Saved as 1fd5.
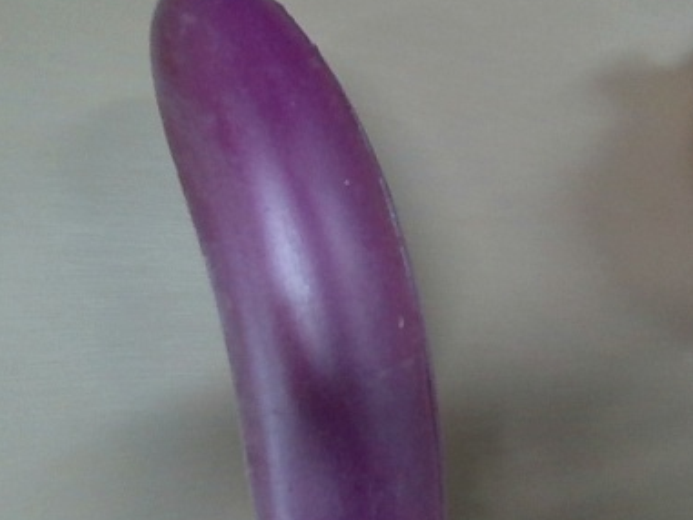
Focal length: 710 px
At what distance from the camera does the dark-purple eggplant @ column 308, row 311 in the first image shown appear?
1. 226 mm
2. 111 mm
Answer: 2
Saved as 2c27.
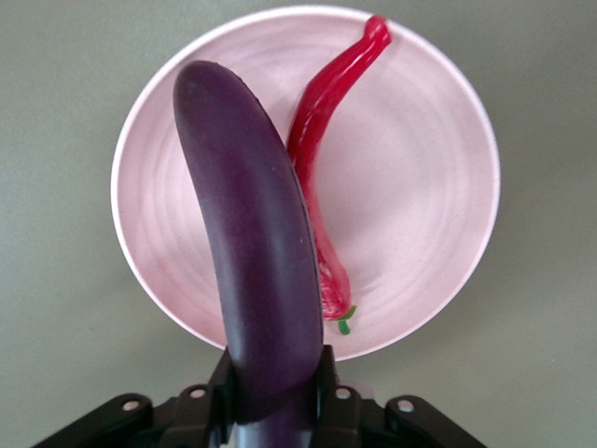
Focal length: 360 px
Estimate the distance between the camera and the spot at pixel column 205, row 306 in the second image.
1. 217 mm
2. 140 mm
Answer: 1
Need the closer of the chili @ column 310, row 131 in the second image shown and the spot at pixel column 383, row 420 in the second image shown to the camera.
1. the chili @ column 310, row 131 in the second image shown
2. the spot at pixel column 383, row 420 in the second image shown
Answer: 2
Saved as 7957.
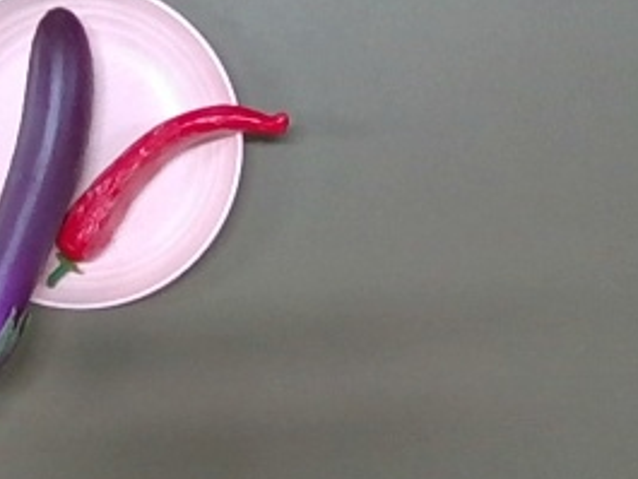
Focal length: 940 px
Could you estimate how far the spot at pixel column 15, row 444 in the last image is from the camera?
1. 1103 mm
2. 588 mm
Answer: 2
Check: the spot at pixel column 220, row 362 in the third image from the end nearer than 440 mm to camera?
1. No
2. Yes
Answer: 2
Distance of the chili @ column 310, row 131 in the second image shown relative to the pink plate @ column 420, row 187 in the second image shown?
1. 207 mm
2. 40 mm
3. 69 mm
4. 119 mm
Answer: 3
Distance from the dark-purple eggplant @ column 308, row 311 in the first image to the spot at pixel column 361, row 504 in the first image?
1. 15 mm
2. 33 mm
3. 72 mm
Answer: 2
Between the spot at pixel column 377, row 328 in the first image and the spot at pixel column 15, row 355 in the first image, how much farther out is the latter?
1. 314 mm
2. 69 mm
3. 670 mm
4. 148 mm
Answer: 2
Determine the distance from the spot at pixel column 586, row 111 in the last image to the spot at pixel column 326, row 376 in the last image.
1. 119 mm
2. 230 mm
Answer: 2
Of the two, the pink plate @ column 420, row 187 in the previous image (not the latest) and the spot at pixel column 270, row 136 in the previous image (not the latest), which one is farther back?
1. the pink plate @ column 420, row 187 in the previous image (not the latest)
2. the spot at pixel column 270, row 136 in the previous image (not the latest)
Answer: 1
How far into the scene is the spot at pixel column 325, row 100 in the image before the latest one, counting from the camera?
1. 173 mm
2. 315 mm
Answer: 1
